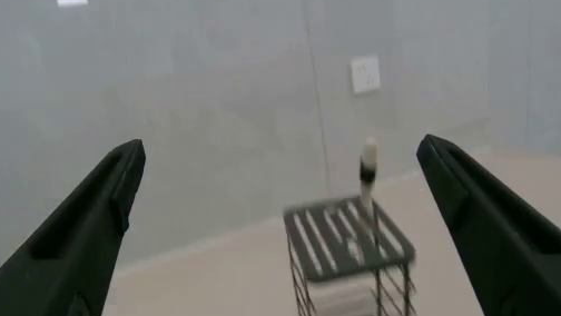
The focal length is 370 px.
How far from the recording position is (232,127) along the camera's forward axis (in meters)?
0.834

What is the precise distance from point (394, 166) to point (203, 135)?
0.524 meters

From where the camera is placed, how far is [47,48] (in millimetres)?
652

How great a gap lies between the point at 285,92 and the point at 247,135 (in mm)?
132

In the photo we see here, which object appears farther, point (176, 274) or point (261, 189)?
point (261, 189)

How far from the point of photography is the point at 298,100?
0.873 m

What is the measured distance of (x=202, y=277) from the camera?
618 millimetres

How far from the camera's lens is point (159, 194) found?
79.2cm

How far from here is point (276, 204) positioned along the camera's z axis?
91.5 centimetres

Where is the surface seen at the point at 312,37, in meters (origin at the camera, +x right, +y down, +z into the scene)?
(0.069, -0.271, 0.841)

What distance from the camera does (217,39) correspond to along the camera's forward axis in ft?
2.570

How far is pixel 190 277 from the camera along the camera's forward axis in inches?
24.46

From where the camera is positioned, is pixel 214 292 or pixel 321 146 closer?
pixel 214 292

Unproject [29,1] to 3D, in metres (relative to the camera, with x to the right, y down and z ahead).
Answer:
(-0.442, -0.275, 0.626)

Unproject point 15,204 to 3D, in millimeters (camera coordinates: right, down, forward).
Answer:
(-517, 90, 677)

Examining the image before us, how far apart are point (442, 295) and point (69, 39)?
76.4 cm

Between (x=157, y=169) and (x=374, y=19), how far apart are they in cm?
60.7

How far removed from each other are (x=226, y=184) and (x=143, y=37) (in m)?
0.358

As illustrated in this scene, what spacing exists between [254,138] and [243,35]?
0.753 feet

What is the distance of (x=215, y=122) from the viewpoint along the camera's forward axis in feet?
2.687
